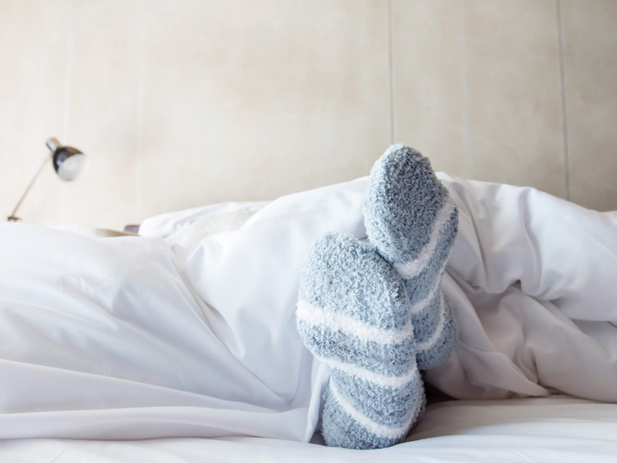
Judging from the image, the fuzzy knit sock at (416, 242) is about 0.7 feet long.
The distance between the lens and the lamp arm is 5.3 feet.
Between the bedside lamp and the fuzzy knit sock at (416, 242), the object deeper in the scene is the bedside lamp.
The bedside lamp at (62, 166) and the lamp arm at (27, 190) sit about 0.6 feet from each other.
